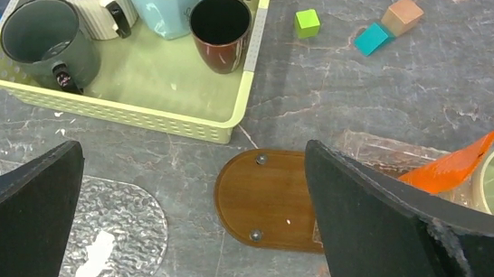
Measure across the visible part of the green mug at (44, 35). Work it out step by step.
Physical size: about 11.8 cm
Endpoints: (15, 9), (93, 79)
Apparent size = sqrt((93 - 15)^2 + (79 - 9)^2) = 105 px
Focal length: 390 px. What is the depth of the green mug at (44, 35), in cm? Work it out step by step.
Depth = focal length * physical size / apparent size = 390 * 11.8 / 105 = 43.8 cm
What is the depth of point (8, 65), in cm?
45.8
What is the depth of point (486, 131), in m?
0.433
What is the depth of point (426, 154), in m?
0.322
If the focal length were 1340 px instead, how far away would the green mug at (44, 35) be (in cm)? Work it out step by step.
Depth = focal length * physical size / apparent size = 1340 * 11.8 / 105 = 150.6 cm
